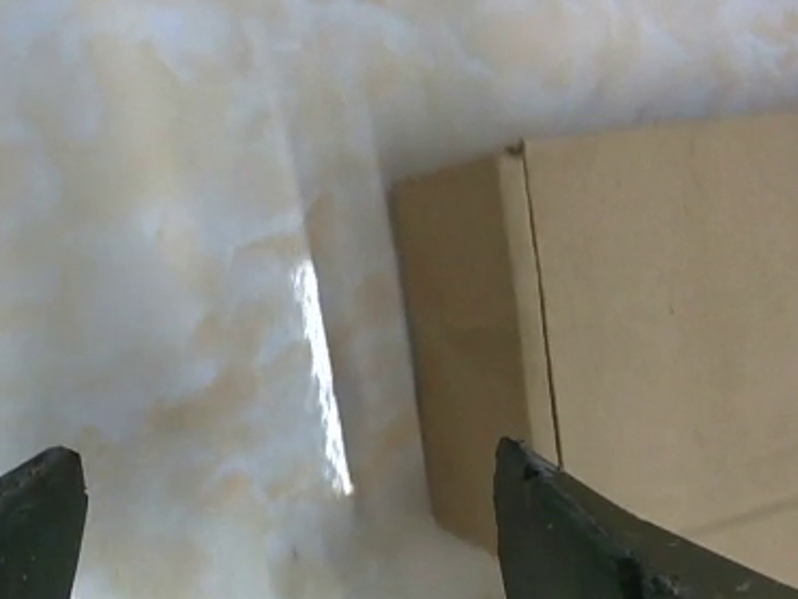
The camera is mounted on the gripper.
**Work out how far the gripper fingertips are from the box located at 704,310. In metres, please. No need to be exact.**
0.10

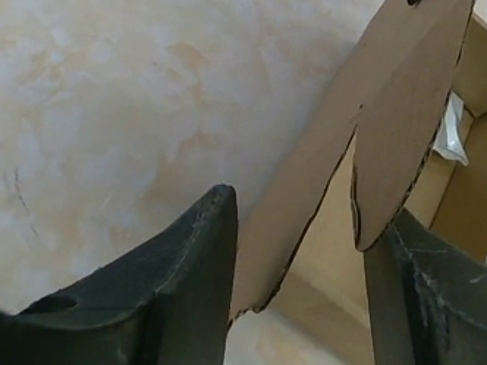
**Work out how far the gripper fingertips are from the box located at 456,198. In metres, please. No need to be exact.**
0.18

